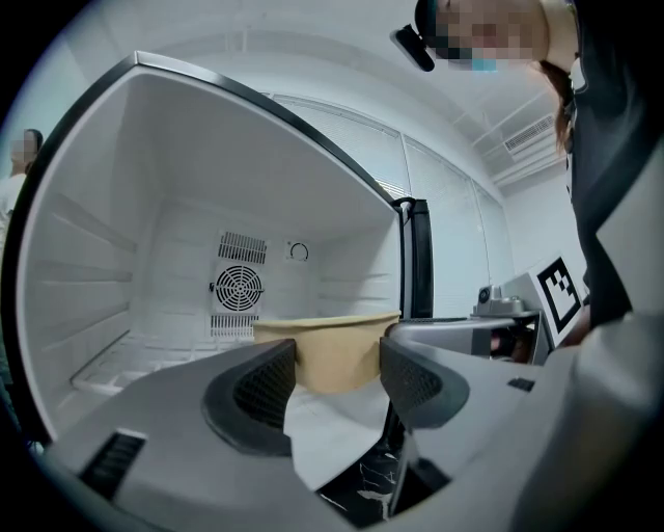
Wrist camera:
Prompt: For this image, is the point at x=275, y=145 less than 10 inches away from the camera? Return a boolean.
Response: True

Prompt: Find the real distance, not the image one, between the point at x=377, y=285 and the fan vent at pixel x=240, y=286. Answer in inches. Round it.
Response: 9

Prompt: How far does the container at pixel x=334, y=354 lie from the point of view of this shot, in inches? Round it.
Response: 3

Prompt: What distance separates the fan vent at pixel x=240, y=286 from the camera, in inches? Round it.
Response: 10

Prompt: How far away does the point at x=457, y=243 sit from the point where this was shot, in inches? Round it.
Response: 42

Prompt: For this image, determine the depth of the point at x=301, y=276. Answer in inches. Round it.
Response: 14

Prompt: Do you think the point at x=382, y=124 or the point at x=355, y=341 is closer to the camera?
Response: point at x=355, y=341

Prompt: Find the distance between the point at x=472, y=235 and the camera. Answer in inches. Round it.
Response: 46

